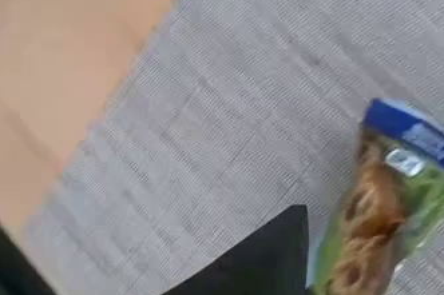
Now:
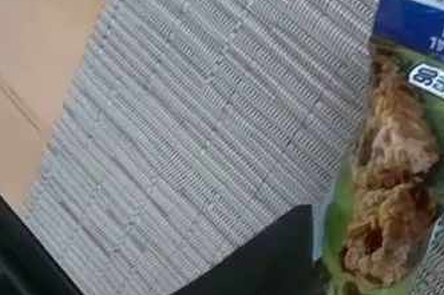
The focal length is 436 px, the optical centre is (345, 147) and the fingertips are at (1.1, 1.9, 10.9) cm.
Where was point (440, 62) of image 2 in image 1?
[409, 149]
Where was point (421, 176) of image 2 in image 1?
[392, 230]
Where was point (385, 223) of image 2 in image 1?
[364, 262]
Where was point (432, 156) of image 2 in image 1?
[400, 216]
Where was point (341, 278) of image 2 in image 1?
out of view
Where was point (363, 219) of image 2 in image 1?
[348, 258]
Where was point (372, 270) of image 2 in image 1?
out of view
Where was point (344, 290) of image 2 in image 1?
out of view
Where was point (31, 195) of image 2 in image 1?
[34, 219]
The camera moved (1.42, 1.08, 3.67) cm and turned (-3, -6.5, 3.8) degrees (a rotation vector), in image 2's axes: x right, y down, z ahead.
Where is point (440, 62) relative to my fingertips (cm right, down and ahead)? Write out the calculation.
Same point in image 1: (409, 149)
Lens distortion: small
With the camera's turn undone = (409, 149) rotated by (3, 6.5, -3.8) degrees = (460, 120)
Disparity in y = 120 - 62 = 58 px
Pixels from centre = 120 - 147 = -27 px
Depth = (focal length * move down - pixels from centre * move ahead) / disparity = (436 * 1.08 - (-27) * 3.67) / 58 = (470.88 - (-99.09)) / 58 = 569.97 / 58 = 9.8 cm
Right of the camera = (x - centre x) * depth / focal length = (440 - 345) * 9.8 / 436 = 2.1 cm
Down from the camera = (y - centre y) * depth / focal length = (62 - 147) * 9.8 / 436 = -1.9 cm
From the fingertips = (right, down, depth) - fingertips = (2.1, -1.9, 9.8) - (1.1, 1.9, 10.9) = (1.0, -3.8, -1.1) cm
Would the fingertips close on that exact spot? no
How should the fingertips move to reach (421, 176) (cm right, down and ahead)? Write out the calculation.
Same point in image 1: (392, 230)
Lens distortion: small
With the camera's turn undone = (392, 230) rotated by (3, 6.5, -3.8) degrees = (447, 203)
Disparity in y = 203 - 176 = 27 px
Pixels from centre = 203 - 147 = 56 px
Depth = (focal length * move down - pixels from centre * move ahead) / disparity = (436 * 1.08 - 56 * 3.67) / 27 = (470.88 - 205.52) / 27 = 265.36 / 27 = 9.8 cm
Right of the camera = (x - centre x) * depth / focal length = (421 - 345) * 9.8 / 436 = 1.7 cm
Down from the camera = (y - centre y) * depth / focal length = (176 - 147) * 9.8 / 436 = 0.7 cm
From the fingertips = (right, down, depth) - fingertips = (1.7, 0.7, 9.8) - (1.1, 1.9, 10.9) = (0.6, -1.2, -1.1) cm
Would the fingertips close on that exact spot? maybe
